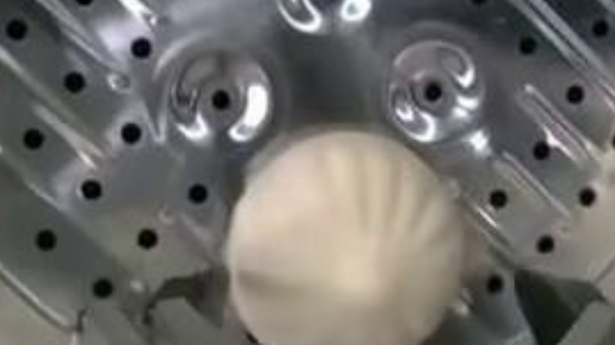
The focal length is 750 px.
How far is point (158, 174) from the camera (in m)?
0.251
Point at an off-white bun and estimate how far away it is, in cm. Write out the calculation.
Pixel: (344, 250)
Edges: (229, 240), (462, 245)
Apparent span = √((462 - 229)² + (245 - 240)²) = 233 px
True span ≈ 7.1 cm
Depth = focal length × true span / apparent span = 750 × 7.1 / 233 = 22.9 cm
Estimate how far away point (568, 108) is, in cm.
26.9
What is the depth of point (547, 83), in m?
0.267
